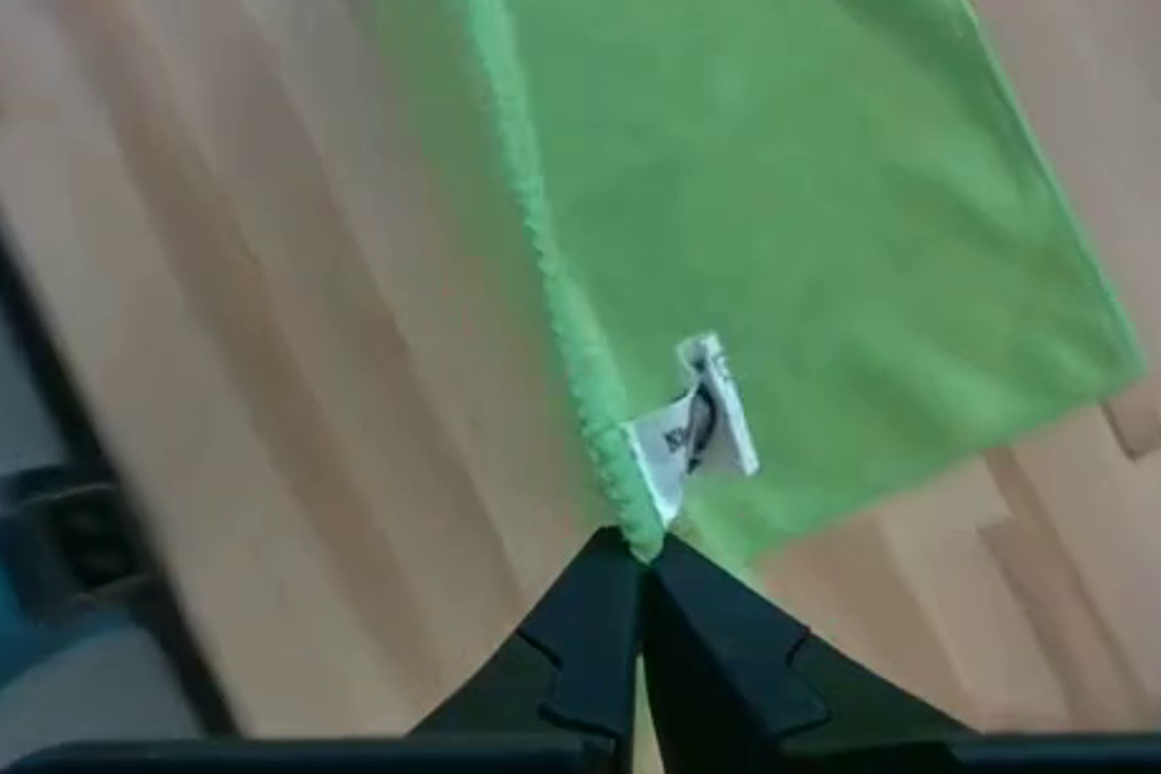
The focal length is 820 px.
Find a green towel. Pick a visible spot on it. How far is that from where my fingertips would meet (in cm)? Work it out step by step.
Where the fingertips would meet: at (657, 564), depth: about 10.9 cm
Green towel: at (737, 152), depth: about 30.2 cm
Ahead = object depth - fingertip depth = 30.2 - 10.9 = 19.3 cm
Right of the fingertips: about 4.9 cm
Down from the fingertips: about -12.0 cm
Distance = sqrt(ahead^2 + right^2 + down^2) = sqrt(19.3^2 + 4.9^2 + (-12.0)^2) = 23.2 cm
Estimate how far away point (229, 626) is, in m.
0.344
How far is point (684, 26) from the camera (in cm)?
30.2
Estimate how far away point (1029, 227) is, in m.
0.289
